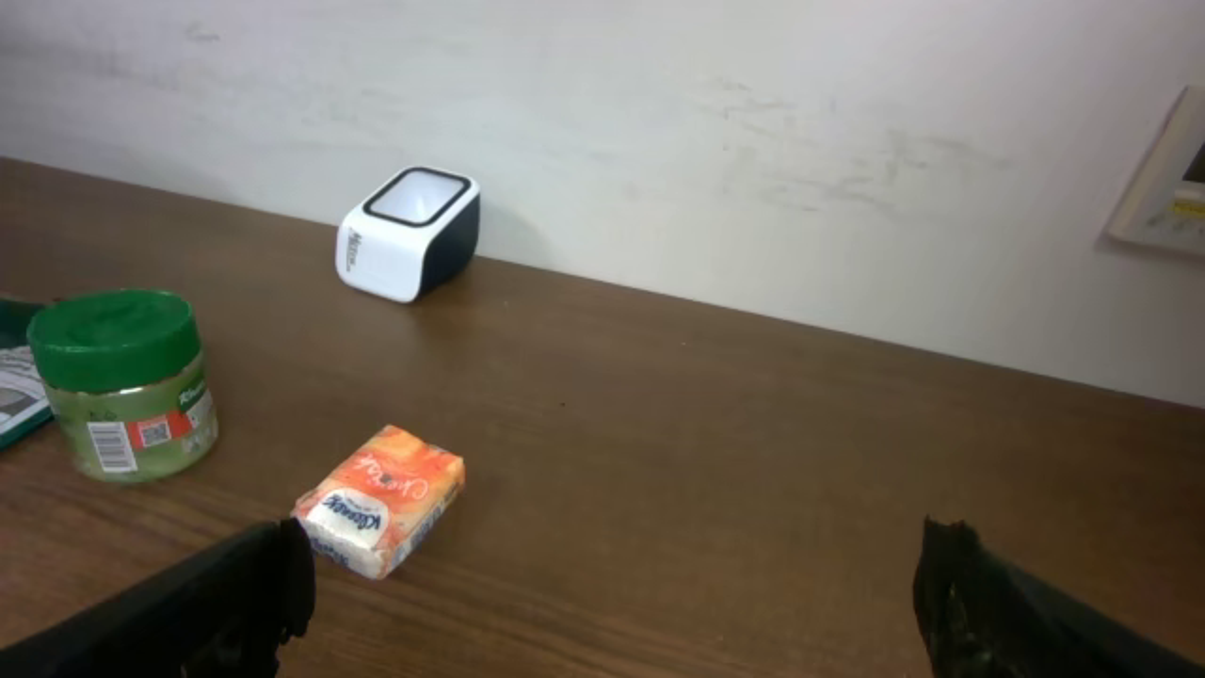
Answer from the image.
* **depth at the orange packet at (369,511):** 29 centimetres.
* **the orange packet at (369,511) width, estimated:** 8 centimetres.
